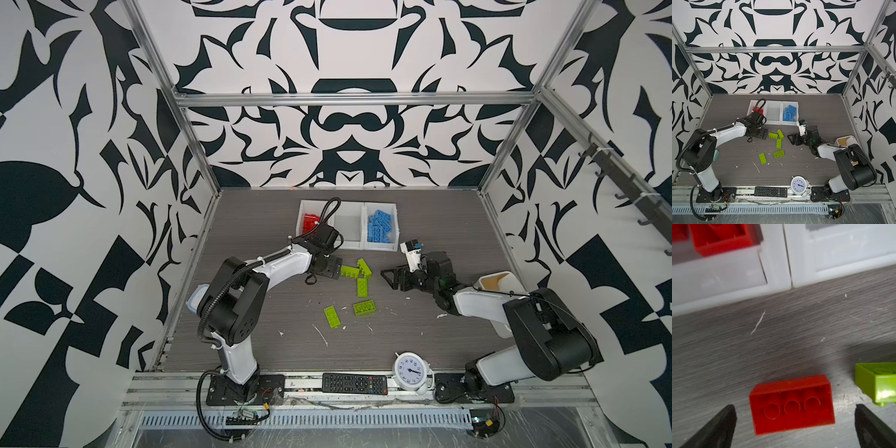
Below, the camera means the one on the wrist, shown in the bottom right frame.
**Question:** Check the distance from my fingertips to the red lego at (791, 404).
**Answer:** 0.5in

